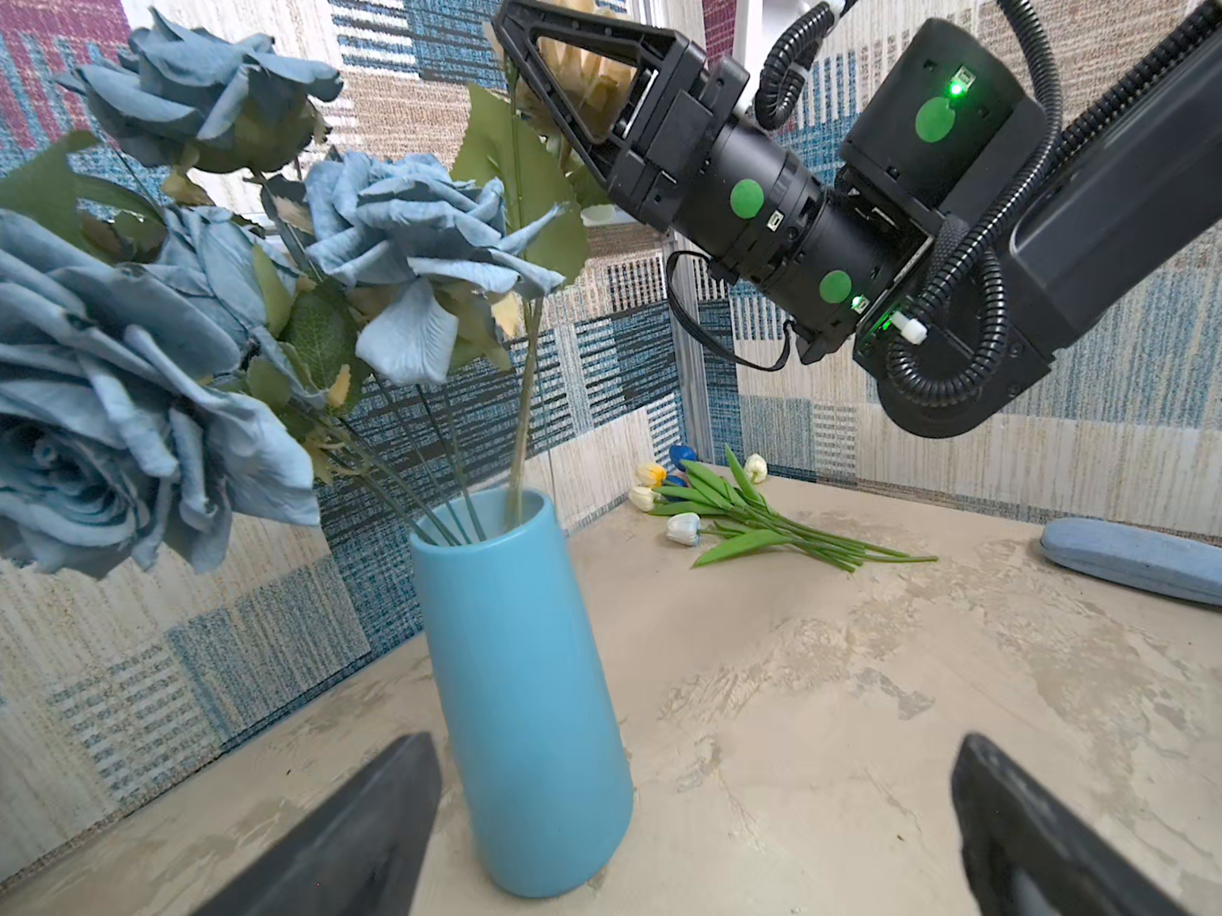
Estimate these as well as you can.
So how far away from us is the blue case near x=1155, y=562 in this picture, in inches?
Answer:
Roughly 18.5 in from the viewpoint.
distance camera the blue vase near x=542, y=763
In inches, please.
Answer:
11.3 in.
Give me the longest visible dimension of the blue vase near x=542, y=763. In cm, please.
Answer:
It comes to about 22.3 cm.
